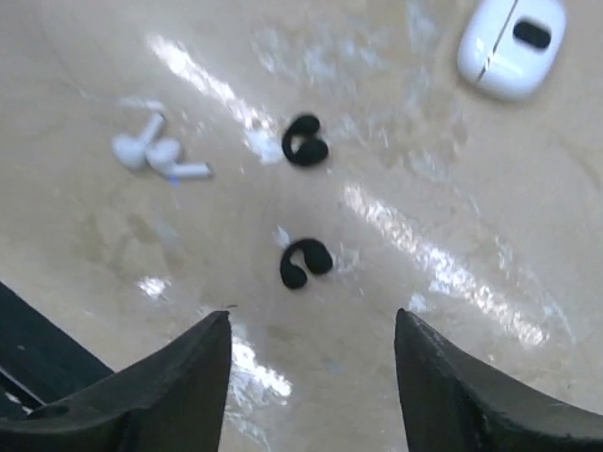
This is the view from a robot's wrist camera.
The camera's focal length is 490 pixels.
1. Find the left/right offset of the white charging case located at (513, 55) relative to the tips of the gripper.
right by 3.7 inches
2. How far past the fingertips, in the pointing direction, is the white charging case located at (513, 55)?
5.5 inches
